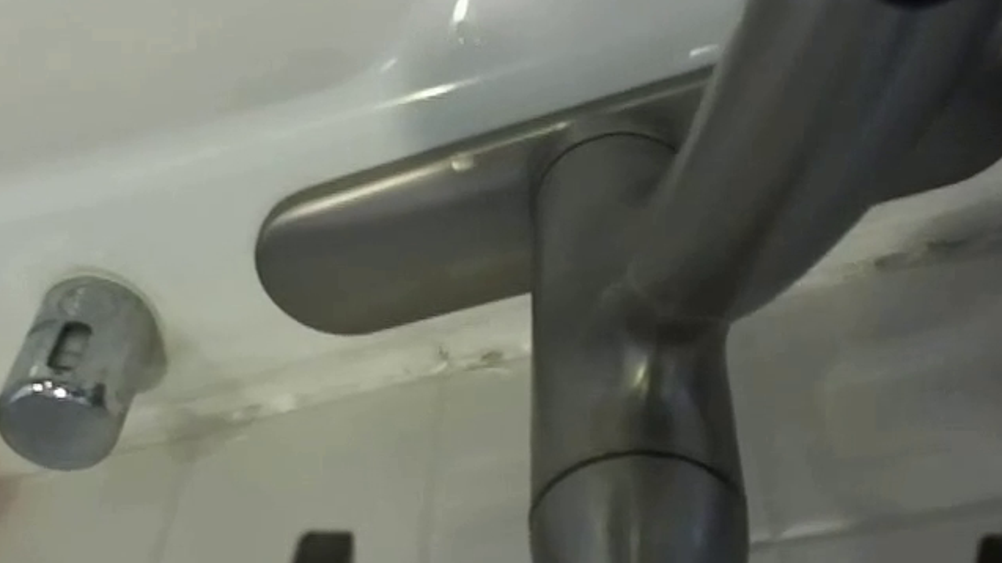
To grasp the chrome cap, what opening width is needed?
1.6 in
